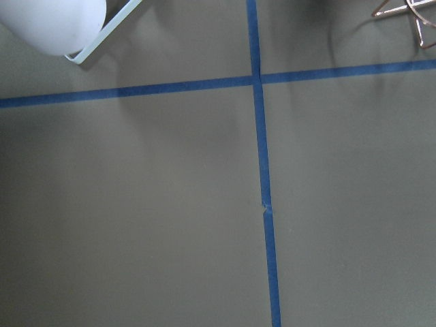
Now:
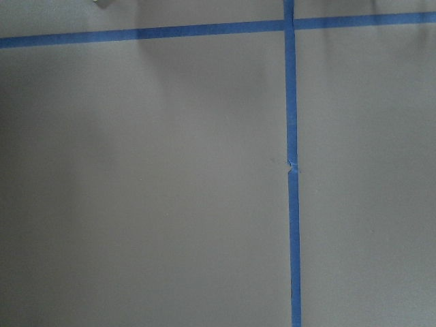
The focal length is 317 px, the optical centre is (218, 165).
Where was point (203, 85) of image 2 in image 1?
[181, 136]
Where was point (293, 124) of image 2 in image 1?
[266, 169]
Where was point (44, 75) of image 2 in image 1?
[33, 133]
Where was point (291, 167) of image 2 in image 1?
[265, 208]
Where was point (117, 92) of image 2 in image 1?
[101, 146]
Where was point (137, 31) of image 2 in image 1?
[118, 90]
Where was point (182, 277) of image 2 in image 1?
[168, 316]
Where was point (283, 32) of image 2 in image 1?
[251, 86]
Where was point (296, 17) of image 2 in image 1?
[262, 72]
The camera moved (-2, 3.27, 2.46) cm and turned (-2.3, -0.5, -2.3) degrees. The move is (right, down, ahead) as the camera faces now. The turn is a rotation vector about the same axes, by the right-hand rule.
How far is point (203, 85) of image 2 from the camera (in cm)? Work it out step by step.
Match in image 1: (181, 136)
Lens distortion: small
Corrected for the turn = (181, 136) rotated by (2.3, 0.5, 2.3) degrees = (185, 122)
Parallax in y = 122 - 85 = 37 px
Pixels from centre = 122 - 165 = -43 px
Depth = (focal length * move down - pixels from centre * move ahead) / parallax = (317 * 3.27 - (-43) * 2.46) / 37 = (1036.59 - (-105.78)) / 37 = 1142.37 / 37 = 30.9 cm
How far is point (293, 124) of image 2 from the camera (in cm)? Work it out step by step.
Match in image 1: (266, 169)
Lens distortion: small
Corrected for the turn = (266, 169) rotated by (2.3, 0.5, 2.3) degrees = (269, 158)
Parallax in y = 158 - 124 = 34 px
Pixels from centre = 158 - 165 = -7 px
Depth = (focal length * move down - pixels from centre * move ahead) / parallax = (317 * 3.27 - (-7) * 2.46) / 34 = (1036.59 - (-17.22)) / 34 = 1053.81 / 34 = 31.0 cm
